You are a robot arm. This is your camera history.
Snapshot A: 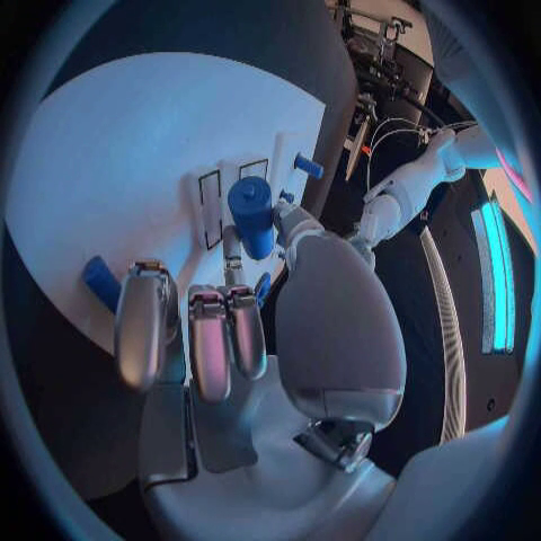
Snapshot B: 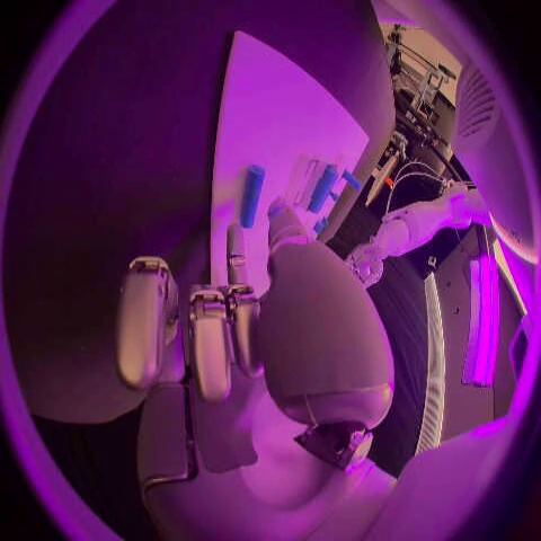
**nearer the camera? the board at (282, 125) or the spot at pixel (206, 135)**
The spot at pixel (206, 135).

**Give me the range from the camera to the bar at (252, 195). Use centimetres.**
12.6 centimetres.

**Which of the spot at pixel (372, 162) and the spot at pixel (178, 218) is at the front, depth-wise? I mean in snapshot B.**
The spot at pixel (178, 218).

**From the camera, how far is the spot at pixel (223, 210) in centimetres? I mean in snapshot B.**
13.2 centimetres.

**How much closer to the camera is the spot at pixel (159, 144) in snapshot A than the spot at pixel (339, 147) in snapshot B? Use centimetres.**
13.8 centimetres.

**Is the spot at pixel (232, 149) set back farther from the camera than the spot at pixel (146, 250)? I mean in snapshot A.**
Yes.

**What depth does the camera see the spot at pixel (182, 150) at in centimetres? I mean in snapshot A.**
7.8 centimetres.

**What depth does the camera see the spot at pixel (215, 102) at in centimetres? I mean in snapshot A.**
7.8 centimetres.

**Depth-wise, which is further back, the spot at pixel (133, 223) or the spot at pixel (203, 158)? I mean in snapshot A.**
The spot at pixel (203, 158).

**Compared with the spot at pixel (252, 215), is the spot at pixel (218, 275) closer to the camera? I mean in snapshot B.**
No.

